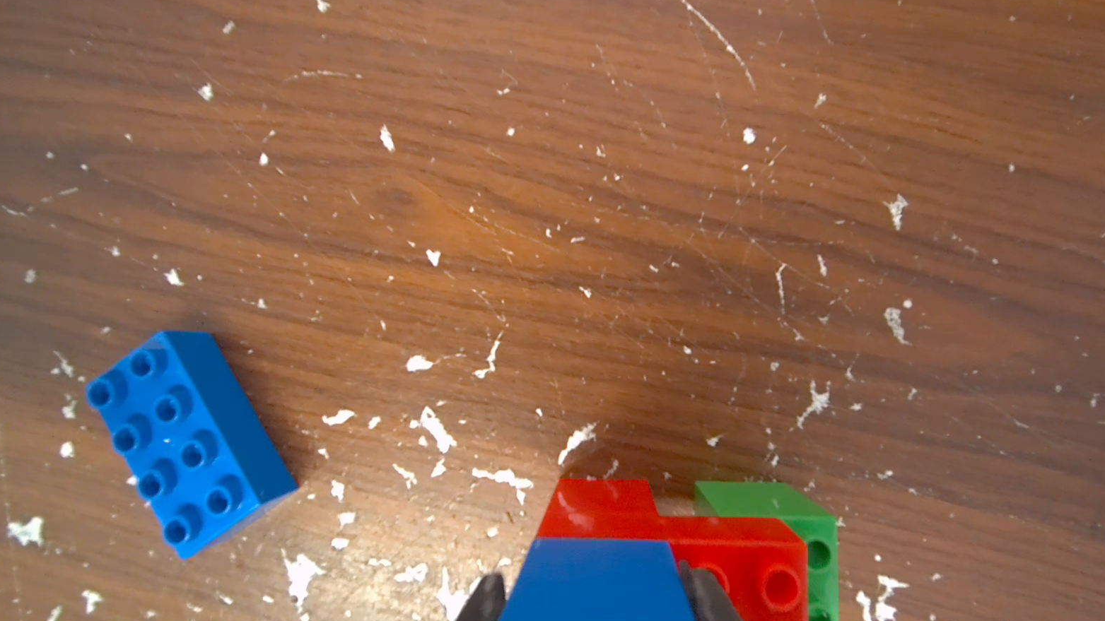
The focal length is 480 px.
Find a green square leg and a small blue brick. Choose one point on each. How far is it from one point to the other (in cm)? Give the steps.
Green square leg: at (753, 499), depth ≈ 14.3 cm
Small blue brick: at (187, 434), depth ≈ 15.6 cm
Offset across the image ≈ 18.2 cm
Depth offset = 15.6 − 14.3 = 1.3 cm
Distance = √(offset across the image² + depth offset²) = √(18.2² + 1.3²) = 18.2 cm
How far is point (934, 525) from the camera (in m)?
0.160
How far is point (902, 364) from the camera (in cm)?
16.2
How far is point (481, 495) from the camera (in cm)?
16.8
